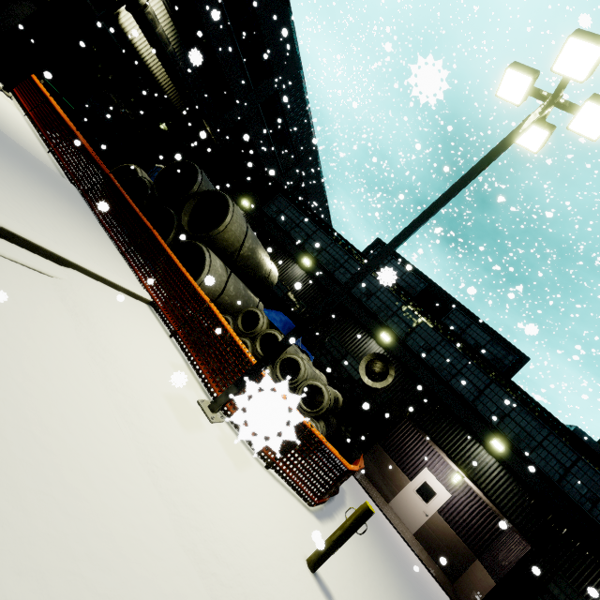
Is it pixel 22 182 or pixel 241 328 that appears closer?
pixel 22 182

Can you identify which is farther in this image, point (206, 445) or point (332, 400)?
point (332, 400)

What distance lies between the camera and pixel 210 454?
4.74 meters

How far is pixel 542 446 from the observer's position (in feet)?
39.9

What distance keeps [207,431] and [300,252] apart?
13.2 m

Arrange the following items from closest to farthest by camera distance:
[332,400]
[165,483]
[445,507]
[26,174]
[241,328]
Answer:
[165,483], [26,174], [332,400], [241,328], [445,507]

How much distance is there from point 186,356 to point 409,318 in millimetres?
11454

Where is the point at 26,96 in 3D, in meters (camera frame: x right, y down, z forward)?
(-11.10, -8.28, 12.19)

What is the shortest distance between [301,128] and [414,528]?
28.1 metres

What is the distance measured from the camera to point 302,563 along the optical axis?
15.1 ft

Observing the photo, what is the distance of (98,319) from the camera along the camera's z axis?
500 centimetres

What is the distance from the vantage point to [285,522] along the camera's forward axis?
511 cm

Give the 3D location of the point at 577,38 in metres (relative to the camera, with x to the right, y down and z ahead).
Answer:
(5.14, -4.83, 5.55)

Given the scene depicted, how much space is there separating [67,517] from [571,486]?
16.3 m

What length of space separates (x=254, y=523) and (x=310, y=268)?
44.3 feet

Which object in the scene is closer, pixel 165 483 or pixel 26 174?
pixel 165 483

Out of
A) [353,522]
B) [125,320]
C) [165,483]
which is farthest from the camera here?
[125,320]

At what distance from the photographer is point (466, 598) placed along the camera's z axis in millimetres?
11531

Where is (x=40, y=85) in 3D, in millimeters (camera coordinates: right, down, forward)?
(-10538, -8708, 12195)

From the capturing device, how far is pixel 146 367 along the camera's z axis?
5.09 meters

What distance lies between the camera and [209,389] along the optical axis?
632 centimetres

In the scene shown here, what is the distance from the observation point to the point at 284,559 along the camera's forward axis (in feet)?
14.1

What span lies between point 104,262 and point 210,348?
302cm
